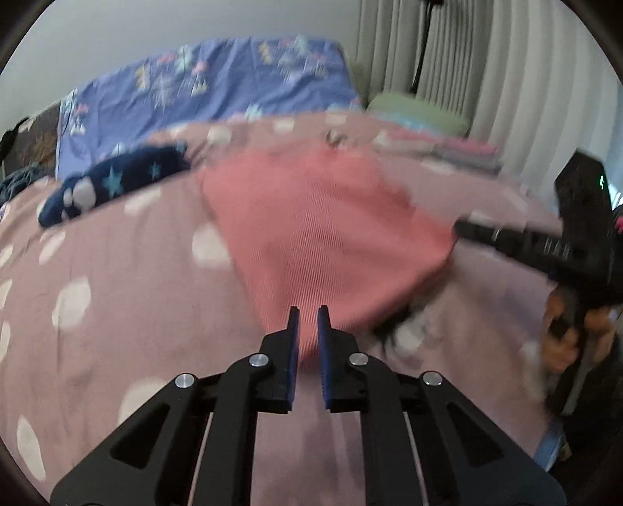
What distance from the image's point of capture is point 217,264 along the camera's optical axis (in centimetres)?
20.9

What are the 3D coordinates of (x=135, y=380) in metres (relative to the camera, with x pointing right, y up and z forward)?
(-0.126, -0.092, 0.121)

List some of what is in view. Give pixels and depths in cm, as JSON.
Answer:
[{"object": "pink knitted garment", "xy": [331, 233], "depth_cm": 17.1}, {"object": "blue patterned sheet", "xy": [214, 85], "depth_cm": 78.1}, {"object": "navy star-print garment", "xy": [113, 182], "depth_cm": 32.6}, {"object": "dotted mauve bedspread", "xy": [116, 311], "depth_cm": 15.8}, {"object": "green pillow", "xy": [421, 113], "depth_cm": 85.6}]

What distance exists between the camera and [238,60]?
786 mm

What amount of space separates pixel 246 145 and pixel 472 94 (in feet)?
3.453

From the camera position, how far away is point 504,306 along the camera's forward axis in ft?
0.608

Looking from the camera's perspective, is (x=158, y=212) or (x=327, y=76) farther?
(x=327, y=76)

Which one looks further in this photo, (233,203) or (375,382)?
(233,203)

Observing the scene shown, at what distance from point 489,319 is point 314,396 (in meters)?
0.175

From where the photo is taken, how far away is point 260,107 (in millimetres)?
886

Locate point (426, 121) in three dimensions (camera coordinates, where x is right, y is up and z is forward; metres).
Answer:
(0.506, 0.569, 0.828)

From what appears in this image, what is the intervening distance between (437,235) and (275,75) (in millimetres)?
1094

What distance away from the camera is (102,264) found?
19.1 cm

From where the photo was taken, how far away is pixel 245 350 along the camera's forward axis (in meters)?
0.154

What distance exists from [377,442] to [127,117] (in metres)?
1.152

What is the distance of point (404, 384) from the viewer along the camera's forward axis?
66 mm

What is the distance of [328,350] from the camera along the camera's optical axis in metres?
0.085

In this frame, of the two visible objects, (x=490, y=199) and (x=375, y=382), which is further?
(x=490, y=199)
